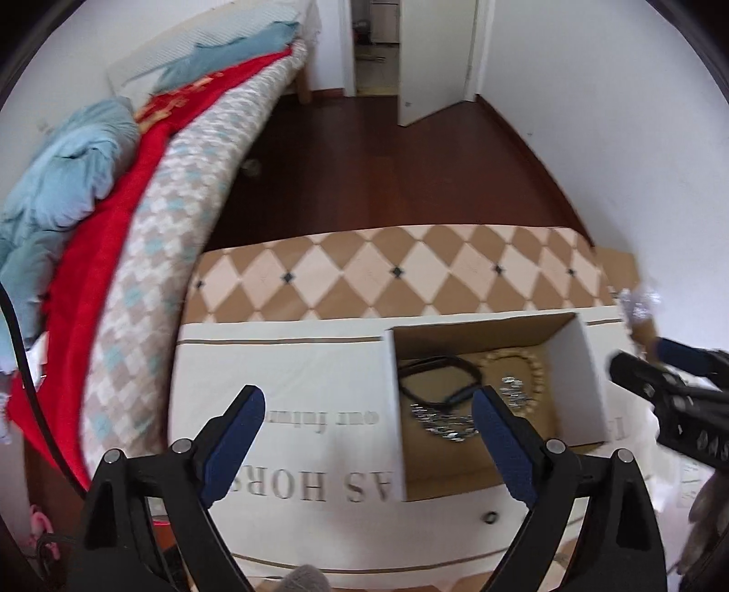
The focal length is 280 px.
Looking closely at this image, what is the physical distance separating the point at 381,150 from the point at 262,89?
2.124 ft

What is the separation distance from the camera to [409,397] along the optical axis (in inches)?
9.13

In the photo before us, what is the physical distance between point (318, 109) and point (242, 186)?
33.66 inches

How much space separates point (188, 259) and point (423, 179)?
96.7 cm

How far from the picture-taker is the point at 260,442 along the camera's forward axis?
0.223 m

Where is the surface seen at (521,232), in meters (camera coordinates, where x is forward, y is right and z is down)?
(0.330, 0.211, -0.105)

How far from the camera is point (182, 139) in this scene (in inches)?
17.52

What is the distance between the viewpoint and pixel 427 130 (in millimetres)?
1264

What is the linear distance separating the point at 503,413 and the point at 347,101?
6.609ft

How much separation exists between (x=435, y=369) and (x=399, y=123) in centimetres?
147.0

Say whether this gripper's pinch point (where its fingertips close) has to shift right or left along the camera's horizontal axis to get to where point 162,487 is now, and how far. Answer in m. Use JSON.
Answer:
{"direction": "left", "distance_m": 0.053}

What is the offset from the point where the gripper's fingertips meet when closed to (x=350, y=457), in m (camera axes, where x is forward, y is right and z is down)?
(0.087, -0.014, 0.094)

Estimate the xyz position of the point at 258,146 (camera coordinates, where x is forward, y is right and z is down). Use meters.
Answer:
(1.247, -0.584, -0.878)

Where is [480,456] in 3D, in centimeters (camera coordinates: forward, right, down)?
(21.2, 10.3, 13.3)

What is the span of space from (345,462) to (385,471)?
1.38 inches

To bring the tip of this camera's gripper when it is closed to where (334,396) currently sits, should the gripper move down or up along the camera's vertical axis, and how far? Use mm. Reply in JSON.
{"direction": "down", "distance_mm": 44}

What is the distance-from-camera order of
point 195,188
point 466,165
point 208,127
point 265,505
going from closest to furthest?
point 265,505 < point 195,188 < point 208,127 < point 466,165

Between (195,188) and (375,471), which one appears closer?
(375,471)

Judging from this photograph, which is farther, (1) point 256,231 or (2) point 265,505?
(1) point 256,231

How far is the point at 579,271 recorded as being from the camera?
30.1cm

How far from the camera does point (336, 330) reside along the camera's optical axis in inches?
10.74

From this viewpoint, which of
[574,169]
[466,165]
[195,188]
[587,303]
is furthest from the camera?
[466,165]

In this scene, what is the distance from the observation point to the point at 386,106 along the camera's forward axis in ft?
4.728

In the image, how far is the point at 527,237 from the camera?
326 millimetres

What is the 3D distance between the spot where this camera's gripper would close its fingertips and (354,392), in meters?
0.122

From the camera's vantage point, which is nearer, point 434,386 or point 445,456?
point 445,456

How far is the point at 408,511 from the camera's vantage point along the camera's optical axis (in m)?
0.193
